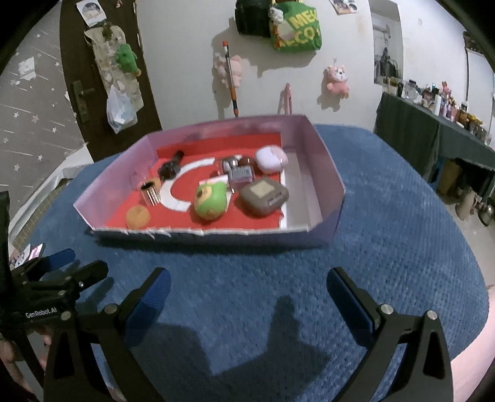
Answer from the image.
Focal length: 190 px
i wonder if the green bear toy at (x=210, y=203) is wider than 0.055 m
No.

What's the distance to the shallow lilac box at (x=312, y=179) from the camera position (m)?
Around 0.257 m.

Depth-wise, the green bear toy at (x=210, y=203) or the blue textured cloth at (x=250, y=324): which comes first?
The blue textured cloth.

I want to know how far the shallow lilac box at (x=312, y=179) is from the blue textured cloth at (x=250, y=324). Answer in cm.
Around 20.5 cm.

